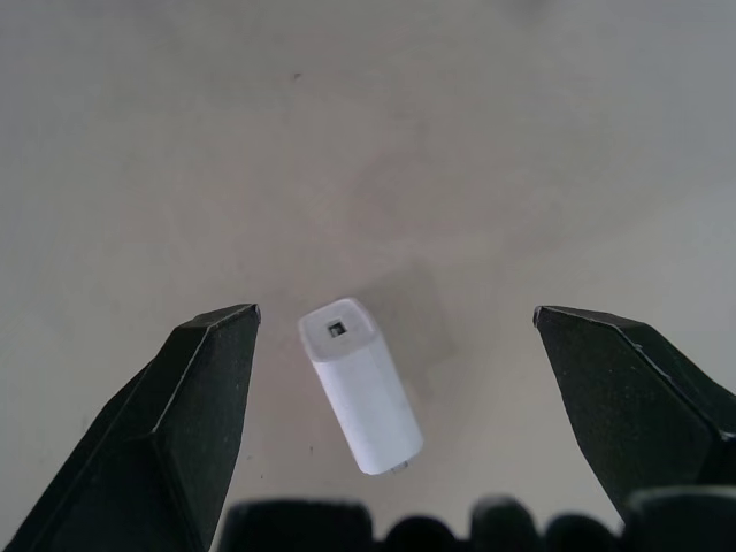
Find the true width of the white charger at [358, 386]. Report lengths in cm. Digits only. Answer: 2.0
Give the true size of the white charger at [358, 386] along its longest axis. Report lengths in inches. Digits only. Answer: 2.1
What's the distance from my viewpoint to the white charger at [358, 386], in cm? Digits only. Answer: 12.5
